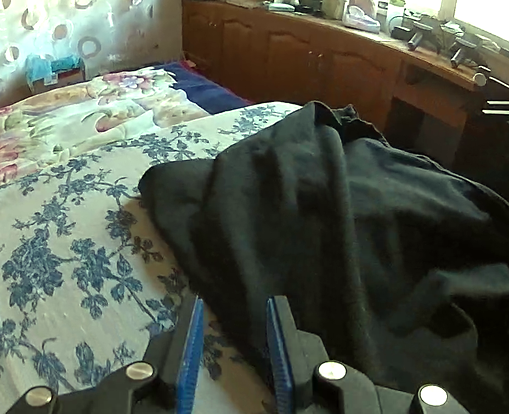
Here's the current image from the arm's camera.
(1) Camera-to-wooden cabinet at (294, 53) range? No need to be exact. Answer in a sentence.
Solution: The camera's distance to the wooden cabinet at (294, 53) comes out to 1423 mm.
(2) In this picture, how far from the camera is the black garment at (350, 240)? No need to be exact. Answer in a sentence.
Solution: From where the picture was taken, the black garment at (350, 240) is about 198 mm away.
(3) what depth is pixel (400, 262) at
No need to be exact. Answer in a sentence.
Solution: Pixel (400, 262) sits 202 mm from the camera.
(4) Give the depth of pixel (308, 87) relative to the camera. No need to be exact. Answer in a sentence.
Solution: Seen from the camera, pixel (308, 87) lies at a depth of 1451 mm.
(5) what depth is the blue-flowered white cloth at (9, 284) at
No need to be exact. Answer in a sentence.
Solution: Along the camera's viewing axis, the blue-flowered white cloth at (9, 284) is 188 mm out.
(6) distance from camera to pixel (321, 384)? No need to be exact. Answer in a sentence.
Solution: Relative to the camera, pixel (321, 384) sits at a depth of 71 mm.
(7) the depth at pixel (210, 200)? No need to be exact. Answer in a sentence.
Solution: Pixel (210, 200) has a depth from the camera of 244 mm.
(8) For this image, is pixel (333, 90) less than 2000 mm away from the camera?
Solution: yes
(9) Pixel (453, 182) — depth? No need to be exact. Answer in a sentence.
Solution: The image puts pixel (453, 182) at a depth of 252 mm.
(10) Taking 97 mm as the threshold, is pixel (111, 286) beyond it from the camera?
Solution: yes
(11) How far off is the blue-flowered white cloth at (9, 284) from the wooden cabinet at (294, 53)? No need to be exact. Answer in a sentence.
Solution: The vector from the wooden cabinet at (294, 53) to the blue-flowered white cloth at (9, 284) has a length of 1490 mm.
